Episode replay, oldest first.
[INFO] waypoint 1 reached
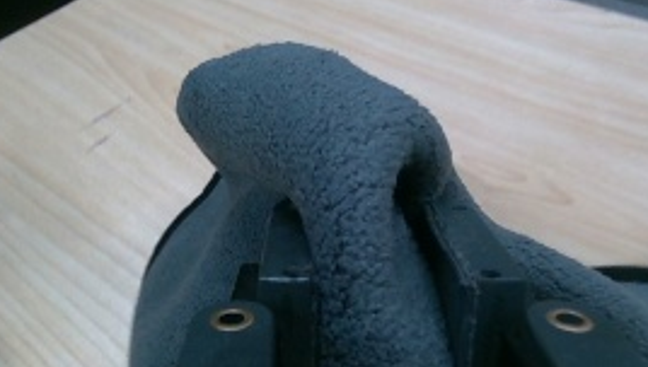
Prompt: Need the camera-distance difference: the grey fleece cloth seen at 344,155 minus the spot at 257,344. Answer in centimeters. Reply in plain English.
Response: The camera's distance to the grey fleece cloth seen at 344,155 is greater than its distance to the spot at 257,344 by 2.3 cm.

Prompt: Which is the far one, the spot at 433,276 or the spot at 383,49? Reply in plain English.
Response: When the spot at 433,276 and the spot at 383,49 are compared by camera distance, the farther is the spot at 383,49.

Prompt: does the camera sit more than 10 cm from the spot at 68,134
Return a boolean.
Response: true

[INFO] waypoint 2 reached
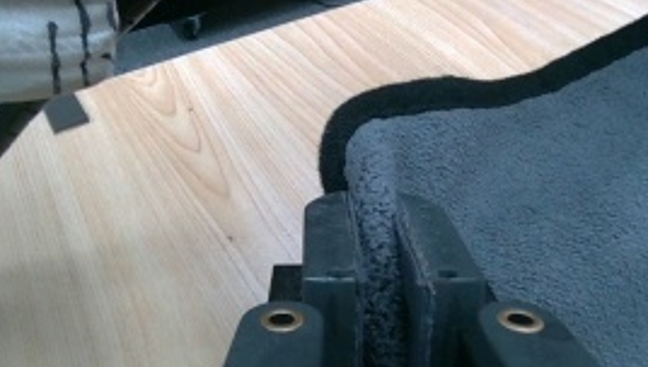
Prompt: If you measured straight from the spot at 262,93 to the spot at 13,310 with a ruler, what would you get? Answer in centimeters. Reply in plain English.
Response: As the crow flies, the spot at 262,93 to the spot at 13,310 is 18.3 cm.

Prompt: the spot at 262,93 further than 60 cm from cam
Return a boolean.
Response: false

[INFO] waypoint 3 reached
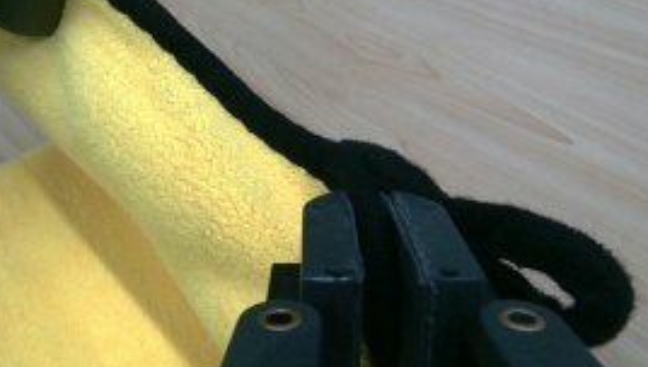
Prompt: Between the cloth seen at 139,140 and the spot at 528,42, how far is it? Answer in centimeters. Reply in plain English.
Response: The spot at 528,42 and the cloth seen at 139,140 are 22.4 cm apart.

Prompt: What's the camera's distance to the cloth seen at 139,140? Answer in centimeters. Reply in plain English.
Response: In camera coordinates, the cloth seen at 139,140 has a depth of 14.8 cm.

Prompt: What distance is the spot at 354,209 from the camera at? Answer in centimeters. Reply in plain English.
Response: In camera coordinates, the spot at 354,209 has a depth of 9.4 cm.

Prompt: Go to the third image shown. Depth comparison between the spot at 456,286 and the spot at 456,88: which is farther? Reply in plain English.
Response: Of the spot at 456,286 and the spot at 456,88, the camera is farther from the spot at 456,88.

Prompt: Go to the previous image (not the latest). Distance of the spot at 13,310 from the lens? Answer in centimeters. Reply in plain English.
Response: The range from the camera to the spot at 13,310 is 22.3 cm.

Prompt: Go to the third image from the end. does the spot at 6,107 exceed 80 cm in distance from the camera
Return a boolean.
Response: false

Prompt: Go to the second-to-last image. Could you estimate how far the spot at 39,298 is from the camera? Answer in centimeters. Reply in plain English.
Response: Looking through the camera, the spot at 39,298 is about 22.7 cm away.

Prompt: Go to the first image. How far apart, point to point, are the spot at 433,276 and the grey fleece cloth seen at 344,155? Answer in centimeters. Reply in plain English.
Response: distance from the spot at 433,276 to the grey fleece cloth seen at 344,155 is roughly 2.5 cm

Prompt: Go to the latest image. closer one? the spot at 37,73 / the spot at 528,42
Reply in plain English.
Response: Looking at the spot at 37,73 and the spot at 528,42, what sits nearer the lens is the spot at 37,73.

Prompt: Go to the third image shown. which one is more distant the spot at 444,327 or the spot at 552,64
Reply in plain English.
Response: Of the spot at 444,327 and the spot at 552,64, the more distant from the viewpoint is the spot at 552,64.

